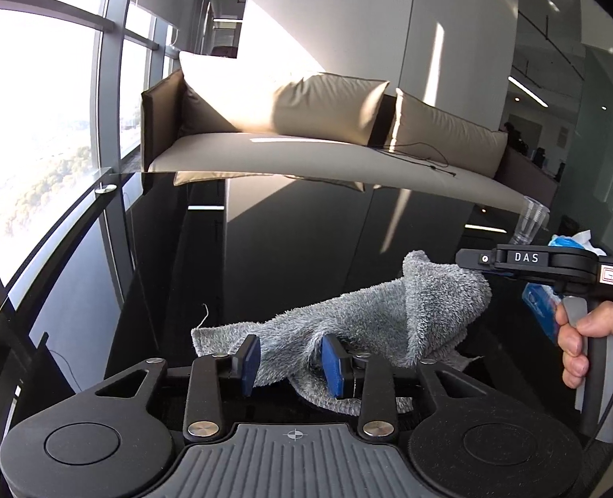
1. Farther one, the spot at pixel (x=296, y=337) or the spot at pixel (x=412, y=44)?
spot at pixel (x=412, y=44)
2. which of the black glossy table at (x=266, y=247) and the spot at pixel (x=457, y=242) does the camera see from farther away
spot at pixel (x=457, y=242)
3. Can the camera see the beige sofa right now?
yep
